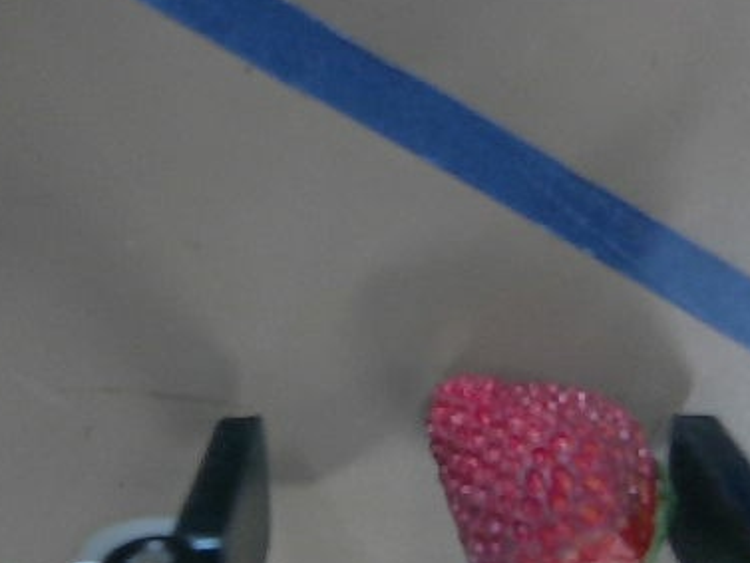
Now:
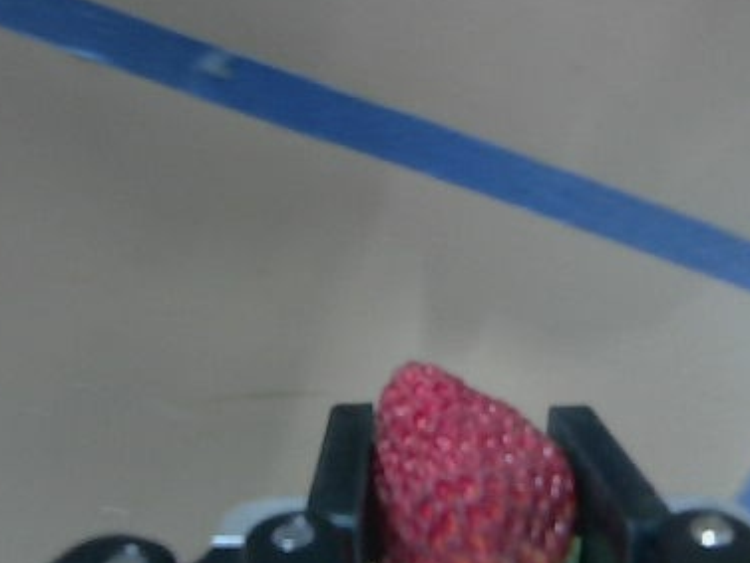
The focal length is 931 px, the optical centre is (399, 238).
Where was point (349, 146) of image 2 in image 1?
[337, 107]
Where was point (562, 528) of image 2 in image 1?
moved
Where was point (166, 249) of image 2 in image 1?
[82, 194]
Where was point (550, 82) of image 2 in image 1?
[609, 74]
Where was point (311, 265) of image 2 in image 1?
[263, 247]
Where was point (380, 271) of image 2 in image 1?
[349, 271]
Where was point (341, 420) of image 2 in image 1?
on the gripper
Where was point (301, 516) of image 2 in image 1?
on the gripper
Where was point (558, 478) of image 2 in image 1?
moved
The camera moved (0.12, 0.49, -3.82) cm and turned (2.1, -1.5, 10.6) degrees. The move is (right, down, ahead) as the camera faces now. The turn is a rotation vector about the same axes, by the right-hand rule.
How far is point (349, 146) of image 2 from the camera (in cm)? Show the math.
Match in image 1: (337, 107)
Lens distortion: small
Corrected for the turn = (337, 107) rotated by (-2.1, 1.5, -10.6) degrees = (342, 153)
Parallax in x = 342 - 349 = -7 px, too small to triangulate
Depth by eye ≈ 17.0 cm
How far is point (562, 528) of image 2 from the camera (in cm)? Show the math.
Match in image 1: it moved, so can't triangulate
Depth by eye ≈ 12.8 cm
